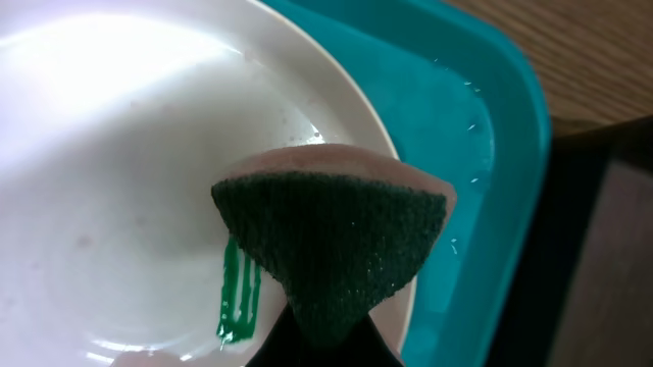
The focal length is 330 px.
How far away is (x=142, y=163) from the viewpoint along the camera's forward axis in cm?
11.2

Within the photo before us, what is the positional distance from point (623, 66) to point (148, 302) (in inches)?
9.17

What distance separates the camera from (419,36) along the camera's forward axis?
0.13 meters

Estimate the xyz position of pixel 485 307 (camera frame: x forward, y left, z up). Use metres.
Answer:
(0.134, -0.066, -0.051)

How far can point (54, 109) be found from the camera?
0.345 feet

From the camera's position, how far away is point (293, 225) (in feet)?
0.22

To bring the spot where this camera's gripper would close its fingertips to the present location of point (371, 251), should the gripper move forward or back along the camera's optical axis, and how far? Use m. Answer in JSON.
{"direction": "back", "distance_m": 0.029}

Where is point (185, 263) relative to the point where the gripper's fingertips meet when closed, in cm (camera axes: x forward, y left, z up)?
(2.3, 4.9, 0.6)

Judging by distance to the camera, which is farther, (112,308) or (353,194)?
(112,308)

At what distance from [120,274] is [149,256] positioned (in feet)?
0.04

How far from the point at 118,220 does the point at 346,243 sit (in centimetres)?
8.8

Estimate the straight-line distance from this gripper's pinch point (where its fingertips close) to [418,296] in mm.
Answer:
63

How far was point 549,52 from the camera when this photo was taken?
14.9 cm

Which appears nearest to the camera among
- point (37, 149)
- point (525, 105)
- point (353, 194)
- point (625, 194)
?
point (353, 194)

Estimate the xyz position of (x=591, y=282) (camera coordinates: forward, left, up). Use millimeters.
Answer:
(162, -132, -50)

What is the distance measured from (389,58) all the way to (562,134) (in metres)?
0.09

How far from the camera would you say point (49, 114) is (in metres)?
0.10

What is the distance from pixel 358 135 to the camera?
0.12 metres

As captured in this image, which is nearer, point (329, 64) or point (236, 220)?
point (236, 220)

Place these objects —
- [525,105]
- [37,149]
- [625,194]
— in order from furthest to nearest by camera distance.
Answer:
[625,194] → [525,105] → [37,149]

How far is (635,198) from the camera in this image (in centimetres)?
16.2

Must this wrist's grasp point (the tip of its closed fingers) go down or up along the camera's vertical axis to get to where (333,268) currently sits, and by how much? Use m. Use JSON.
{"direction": "up", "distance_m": 0.018}

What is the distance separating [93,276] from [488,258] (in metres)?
0.15

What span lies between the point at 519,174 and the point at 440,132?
0.120 ft

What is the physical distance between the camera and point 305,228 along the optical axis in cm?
6.6

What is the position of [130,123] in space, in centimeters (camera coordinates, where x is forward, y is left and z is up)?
(11.0, 6.5, 2.0)

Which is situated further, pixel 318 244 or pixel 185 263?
pixel 185 263
